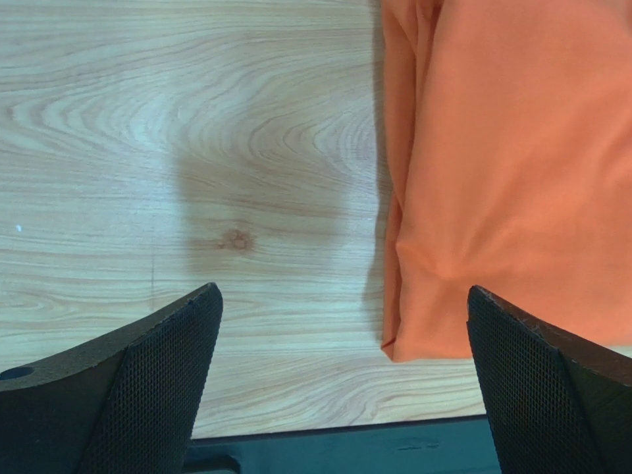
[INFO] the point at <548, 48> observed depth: 191 mm
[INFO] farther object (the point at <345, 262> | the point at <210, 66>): The point at <345, 262>
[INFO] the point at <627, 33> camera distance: 193 mm
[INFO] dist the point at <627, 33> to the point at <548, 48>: 42 mm
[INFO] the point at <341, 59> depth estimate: 199 mm
